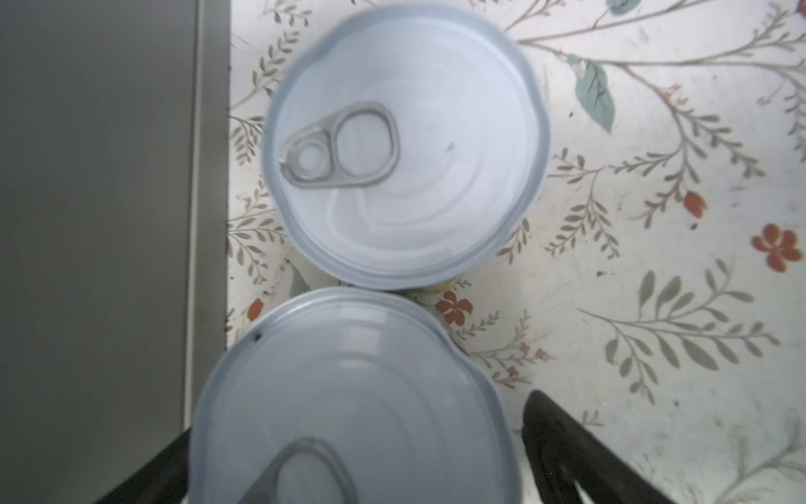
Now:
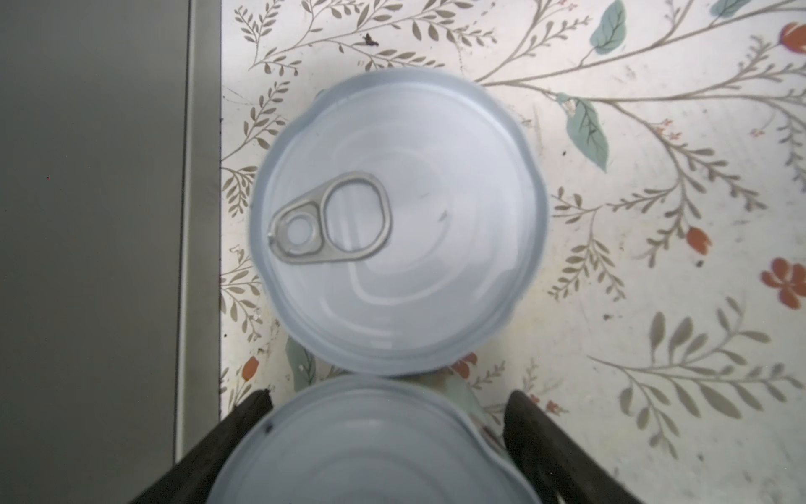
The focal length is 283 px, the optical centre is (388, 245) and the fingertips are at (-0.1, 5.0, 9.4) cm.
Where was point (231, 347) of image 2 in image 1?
[237, 289]
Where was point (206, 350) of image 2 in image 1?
[213, 290]
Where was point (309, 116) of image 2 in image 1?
[321, 49]
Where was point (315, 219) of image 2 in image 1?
[325, 146]
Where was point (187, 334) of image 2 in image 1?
[196, 272]
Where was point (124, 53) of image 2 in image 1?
out of view
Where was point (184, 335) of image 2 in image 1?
[193, 273]
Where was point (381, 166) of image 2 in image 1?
[392, 97]
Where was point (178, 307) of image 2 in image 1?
[187, 245]
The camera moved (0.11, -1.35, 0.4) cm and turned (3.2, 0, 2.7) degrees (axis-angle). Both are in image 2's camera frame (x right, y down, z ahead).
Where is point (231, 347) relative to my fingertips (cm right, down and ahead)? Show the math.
Same point in image 1: (237, 289)
Lens distortion: small, but non-square pixels can throw off triangulation
Estimated depth ≈ 13.2 cm
Right of the camera ≈ -7.3 cm
Down from the camera ≈ 4.5 cm
From the fingertips = (right, down, depth) − fingertips = (-7.3, 4.5, 13.2) − (-0.1, 5.0, 9.4) = (-7.2, -0.5, 3.8) cm
Between the fingers? no
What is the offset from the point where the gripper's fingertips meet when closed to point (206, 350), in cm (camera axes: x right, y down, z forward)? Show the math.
Same point in image 1: (213, 290)
Lens distortion: small, but non-square pixels can throw off triangulation
Estimated depth ≈ 12.7 cm
Right of the camera ≈ -8.2 cm
Down from the camera ≈ 4.4 cm
From the fingertips = (right, down, depth) − fingertips = (-8.2, 4.4, 12.7) − (-0.1, 5.0, 9.4) = (-8.1, -0.6, 3.3) cm
Between the fingers? no
